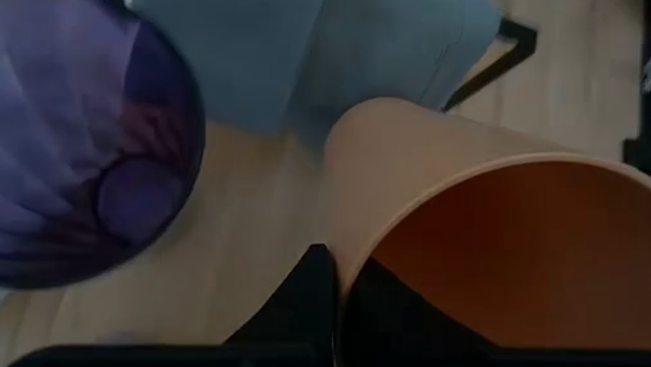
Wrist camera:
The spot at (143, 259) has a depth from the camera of 10.4 inches.
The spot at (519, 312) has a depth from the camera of 5.2 inches.
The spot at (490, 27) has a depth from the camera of 7.1 inches.
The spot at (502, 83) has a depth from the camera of 16.1 inches.
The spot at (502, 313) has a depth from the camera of 5.3 inches.
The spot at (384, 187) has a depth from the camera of 3.7 inches.
